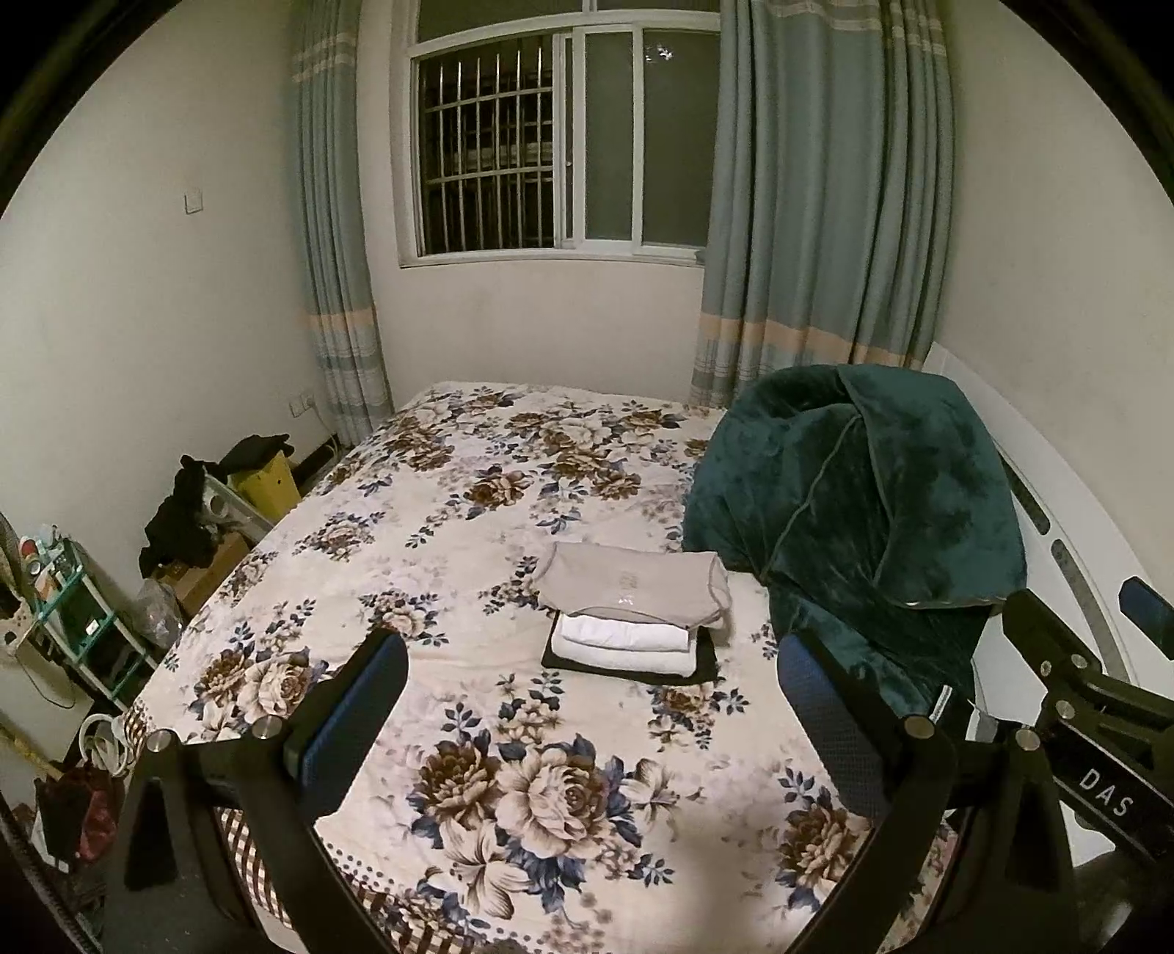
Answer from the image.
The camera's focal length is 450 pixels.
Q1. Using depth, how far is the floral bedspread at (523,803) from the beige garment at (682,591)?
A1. 42.1 centimetres

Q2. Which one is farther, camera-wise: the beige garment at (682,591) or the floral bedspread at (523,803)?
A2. the beige garment

